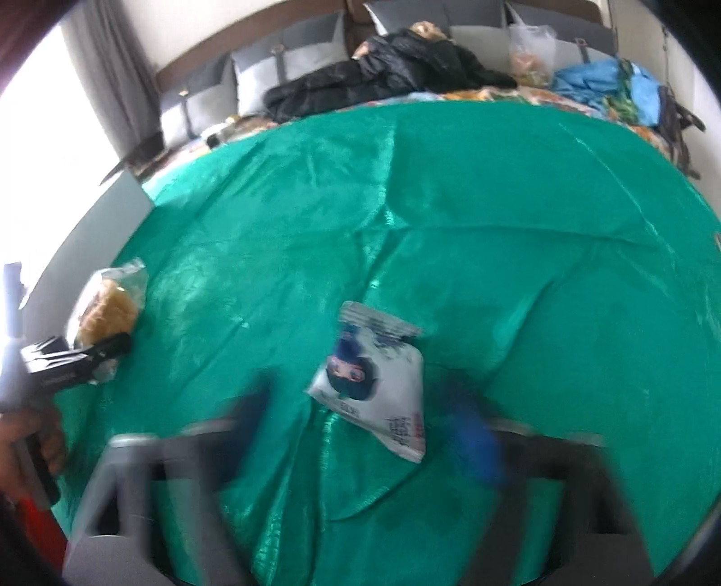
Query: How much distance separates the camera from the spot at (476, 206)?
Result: approx. 188 millimeters
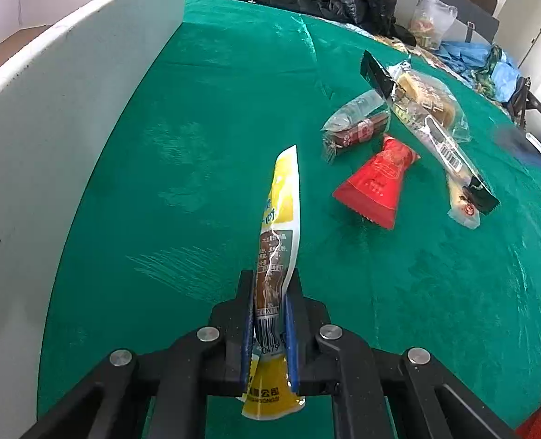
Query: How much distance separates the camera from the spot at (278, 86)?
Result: approx. 281 millimeters
